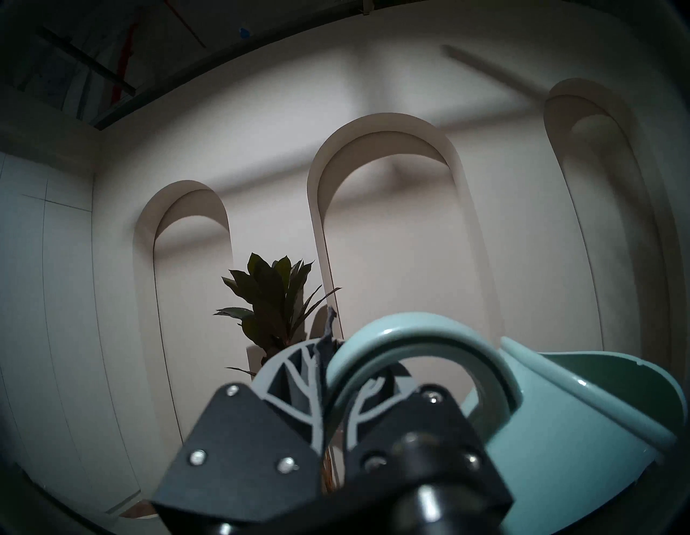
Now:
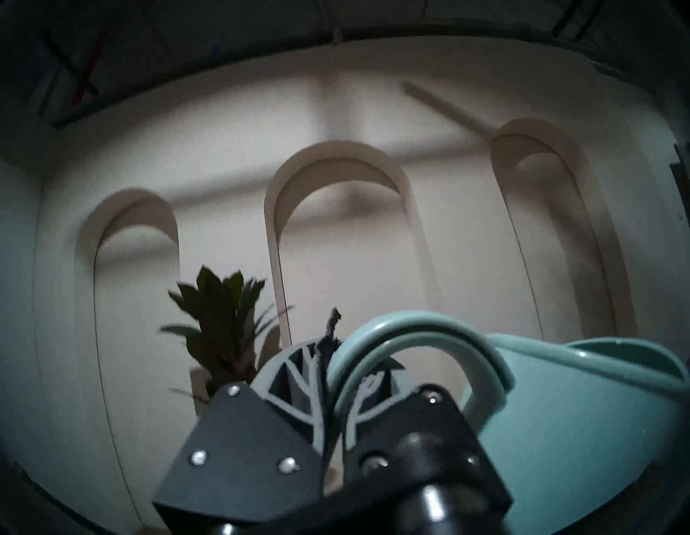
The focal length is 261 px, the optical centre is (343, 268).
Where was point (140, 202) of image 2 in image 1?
[189, 193]
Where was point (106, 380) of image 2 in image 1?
[169, 360]
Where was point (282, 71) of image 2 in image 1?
[314, 48]
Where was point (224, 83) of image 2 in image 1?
[258, 67]
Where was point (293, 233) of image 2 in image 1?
[337, 213]
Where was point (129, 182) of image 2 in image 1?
[177, 174]
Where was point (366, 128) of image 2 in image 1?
[407, 98]
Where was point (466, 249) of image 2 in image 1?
[521, 223]
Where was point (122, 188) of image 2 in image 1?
[171, 182]
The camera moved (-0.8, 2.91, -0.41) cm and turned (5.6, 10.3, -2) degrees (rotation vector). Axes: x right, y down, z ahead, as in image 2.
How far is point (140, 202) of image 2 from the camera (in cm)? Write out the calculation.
In image 1: (189, 193)
Lens distortion: too large to triangulate
Depth by eye ≈ 163.1 cm
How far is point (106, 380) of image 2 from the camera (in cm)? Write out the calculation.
In image 1: (169, 360)
Lens distortion: too large to triangulate
Depth by eye ≈ 143.3 cm
